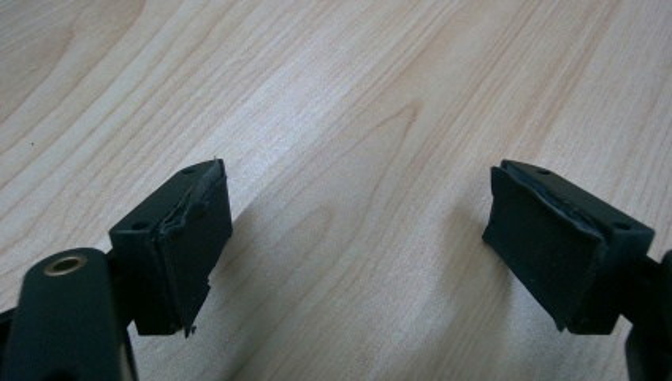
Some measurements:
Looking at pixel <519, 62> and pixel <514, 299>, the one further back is pixel <519, 62>.
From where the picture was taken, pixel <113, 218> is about 103mm away.
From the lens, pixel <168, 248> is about 61mm away.
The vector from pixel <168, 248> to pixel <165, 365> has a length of 45mm.
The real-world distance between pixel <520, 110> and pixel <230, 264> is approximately 109mm.
